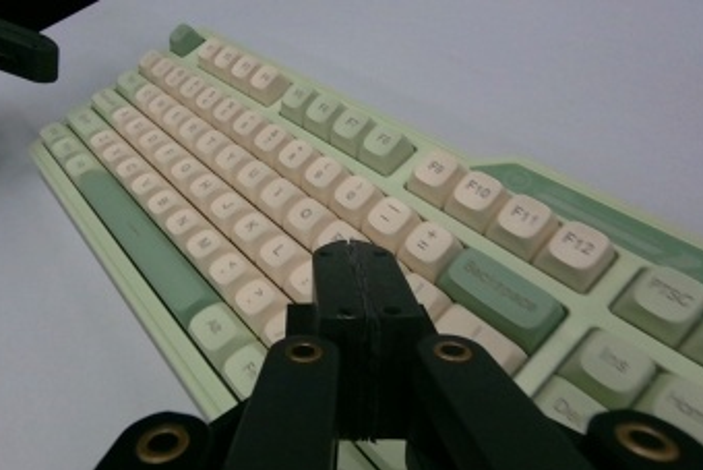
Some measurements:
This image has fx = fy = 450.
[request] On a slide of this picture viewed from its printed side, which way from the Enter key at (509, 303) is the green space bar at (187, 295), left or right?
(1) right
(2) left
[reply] (2) left
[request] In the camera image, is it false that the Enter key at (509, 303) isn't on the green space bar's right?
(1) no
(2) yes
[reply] (2) yes
